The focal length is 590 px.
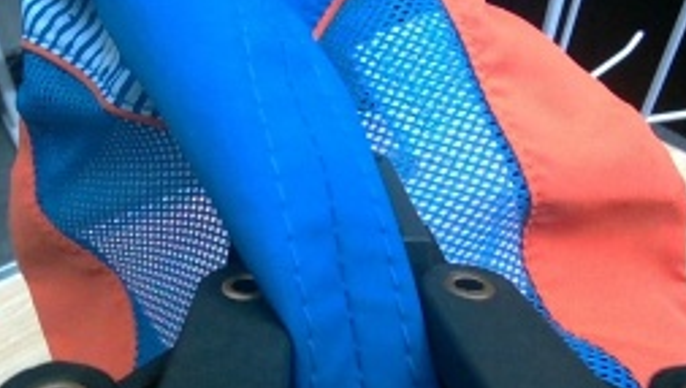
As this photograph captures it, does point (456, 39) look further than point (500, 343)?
Yes

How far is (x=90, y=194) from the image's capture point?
135 mm

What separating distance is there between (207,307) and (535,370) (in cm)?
3.8

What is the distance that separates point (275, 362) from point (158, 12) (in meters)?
0.057

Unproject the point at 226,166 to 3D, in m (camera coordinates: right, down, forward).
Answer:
(-0.016, -0.004, 0.080)

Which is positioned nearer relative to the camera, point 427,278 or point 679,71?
point 427,278

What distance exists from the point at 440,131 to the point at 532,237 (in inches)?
1.17

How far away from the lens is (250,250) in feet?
0.249

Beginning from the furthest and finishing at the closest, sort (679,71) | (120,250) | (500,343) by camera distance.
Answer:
(679,71) > (120,250) > (500,343)

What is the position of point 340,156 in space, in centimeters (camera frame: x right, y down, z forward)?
(-0.1, -0.5, 8.3)

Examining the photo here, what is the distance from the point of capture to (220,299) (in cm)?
7.5

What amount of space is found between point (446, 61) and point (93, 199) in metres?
0.090

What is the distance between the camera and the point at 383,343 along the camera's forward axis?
74 mm

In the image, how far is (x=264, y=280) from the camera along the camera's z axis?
7.5 centimetres

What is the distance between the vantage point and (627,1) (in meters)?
1.418

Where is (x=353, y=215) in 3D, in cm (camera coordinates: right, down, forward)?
(0.1, 0.3, 7.9)

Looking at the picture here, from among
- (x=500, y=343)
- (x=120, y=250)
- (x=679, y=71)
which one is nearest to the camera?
(x=500, y=343)

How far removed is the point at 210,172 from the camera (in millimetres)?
81

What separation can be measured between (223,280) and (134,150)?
6.1cm

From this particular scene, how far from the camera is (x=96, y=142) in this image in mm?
133

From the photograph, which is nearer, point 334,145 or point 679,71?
point 334,145

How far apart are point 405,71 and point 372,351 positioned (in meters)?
0.084

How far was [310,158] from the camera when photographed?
0.268 feet
